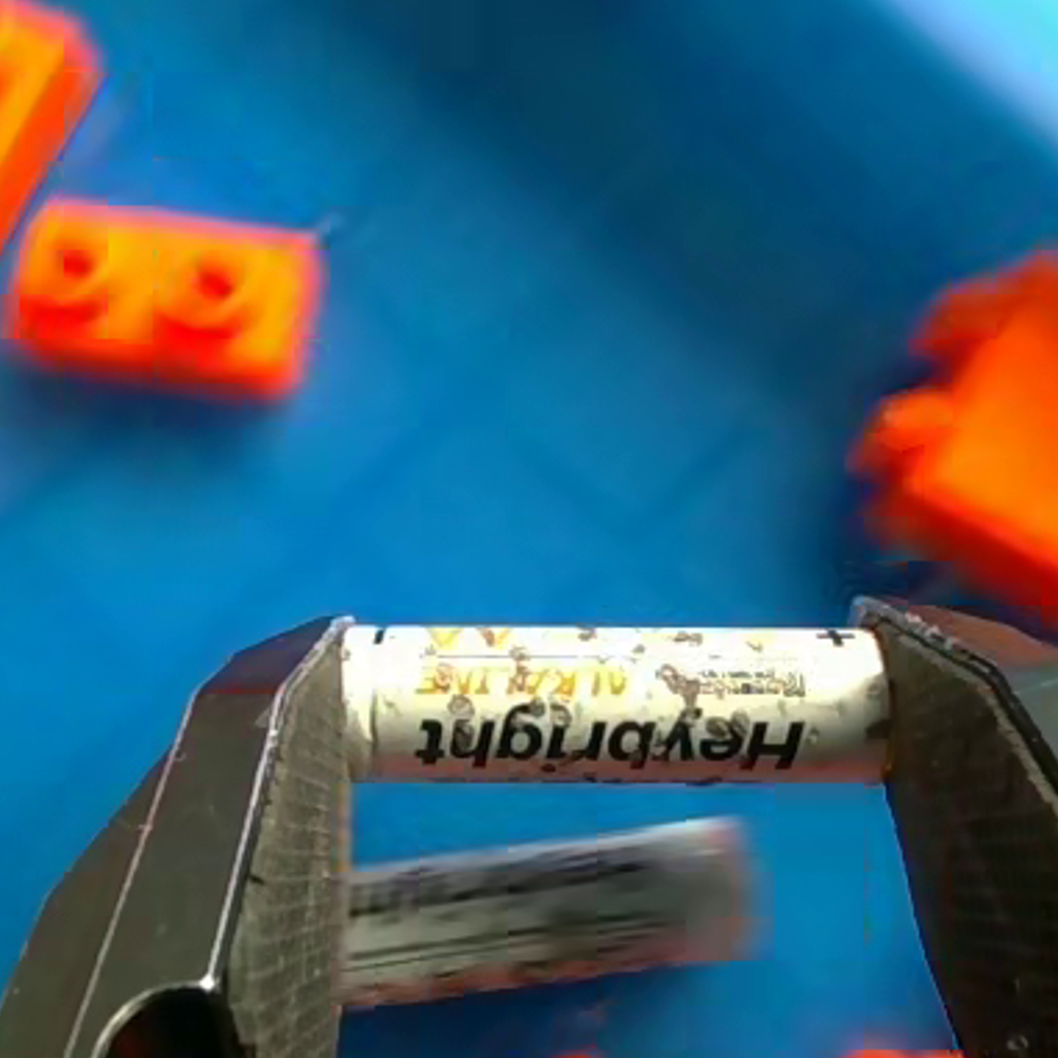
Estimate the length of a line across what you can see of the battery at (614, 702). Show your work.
Actual size ≈ 1.4 cm
Edges: (614, 630), (615, 782)
Apparent size = √((615 - 614)² + (782 - 630)²) = 152 px
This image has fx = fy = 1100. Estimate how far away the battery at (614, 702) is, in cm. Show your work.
Depth = focal length · actual size / apparent size = 1100 · 1.4 / 152 = 10.1 cm
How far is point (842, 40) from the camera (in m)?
0.141
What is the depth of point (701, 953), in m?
0.109
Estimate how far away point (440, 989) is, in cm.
10.7
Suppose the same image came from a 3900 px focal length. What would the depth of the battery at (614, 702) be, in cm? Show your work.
Depth = focal length · actual size / apparent size = 3900 · 1.4 / 152 = 35.9 cm
